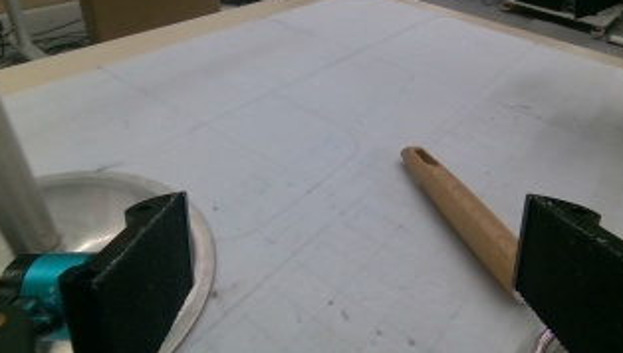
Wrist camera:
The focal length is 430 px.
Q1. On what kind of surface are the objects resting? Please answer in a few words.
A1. A white, marked tabletop.

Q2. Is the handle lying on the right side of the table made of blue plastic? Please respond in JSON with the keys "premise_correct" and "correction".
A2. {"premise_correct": false, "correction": "The handle on the right appears to be made of brown wood, not blue plastic."}

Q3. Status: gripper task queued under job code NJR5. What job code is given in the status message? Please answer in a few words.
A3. Job code NJR5.

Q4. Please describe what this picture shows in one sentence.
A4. The picture shows a scuffed work surface seen between two black gripper fingers, with a round metal object and a teal item at the left and a brown, elongated object at the right.

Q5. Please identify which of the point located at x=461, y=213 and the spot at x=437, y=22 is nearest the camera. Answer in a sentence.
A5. That's the point located at x=461, y=213.

